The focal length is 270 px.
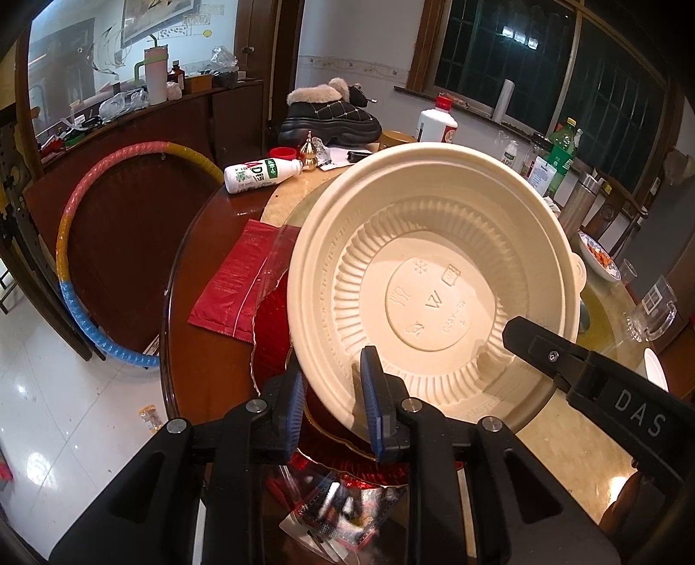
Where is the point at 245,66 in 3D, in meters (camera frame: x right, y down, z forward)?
(-0.505, -1.235, 1.075)

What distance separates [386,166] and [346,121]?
1.815ft

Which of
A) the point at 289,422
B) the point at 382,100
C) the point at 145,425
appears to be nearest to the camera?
the point at 289,422

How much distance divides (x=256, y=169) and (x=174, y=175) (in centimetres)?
74.0

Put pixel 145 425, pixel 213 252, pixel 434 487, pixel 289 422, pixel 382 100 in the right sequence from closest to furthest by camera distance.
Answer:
pixel 434 487
pixel 289 422
pixel 213 252
pixel 145 425
pixel 382 100

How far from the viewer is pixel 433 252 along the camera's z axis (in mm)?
150

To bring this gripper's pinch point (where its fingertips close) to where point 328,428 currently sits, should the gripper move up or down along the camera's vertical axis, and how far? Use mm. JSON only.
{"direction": "down", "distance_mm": 55}

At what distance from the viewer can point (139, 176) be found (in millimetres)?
735

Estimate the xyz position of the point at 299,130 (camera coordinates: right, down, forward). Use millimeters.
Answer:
(-77, -340, 518)

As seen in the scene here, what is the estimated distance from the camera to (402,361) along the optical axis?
138mm

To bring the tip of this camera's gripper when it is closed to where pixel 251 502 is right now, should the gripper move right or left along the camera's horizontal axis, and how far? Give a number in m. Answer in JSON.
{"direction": "left", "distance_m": 0.018}

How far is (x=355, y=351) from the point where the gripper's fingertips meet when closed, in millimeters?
11

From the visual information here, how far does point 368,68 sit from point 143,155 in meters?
1.399

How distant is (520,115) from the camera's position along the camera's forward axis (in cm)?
111.6

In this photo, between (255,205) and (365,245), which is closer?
(365,245)

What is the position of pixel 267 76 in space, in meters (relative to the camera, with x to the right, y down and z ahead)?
(-0.376, -1.175, 1.138)

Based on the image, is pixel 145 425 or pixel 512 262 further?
pixel 145 425

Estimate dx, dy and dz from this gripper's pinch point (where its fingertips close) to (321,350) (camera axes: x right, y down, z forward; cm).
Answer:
(-0.5, -0.9, -2.6)

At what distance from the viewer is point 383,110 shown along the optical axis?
4.699ft

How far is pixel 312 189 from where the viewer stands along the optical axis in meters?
0.469

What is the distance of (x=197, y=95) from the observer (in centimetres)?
82.4

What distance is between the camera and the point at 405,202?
0.139m

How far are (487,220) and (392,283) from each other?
68mm

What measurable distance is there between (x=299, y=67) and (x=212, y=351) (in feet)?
6.512

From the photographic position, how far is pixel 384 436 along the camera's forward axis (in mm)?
67

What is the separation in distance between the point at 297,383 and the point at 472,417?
9.6cm
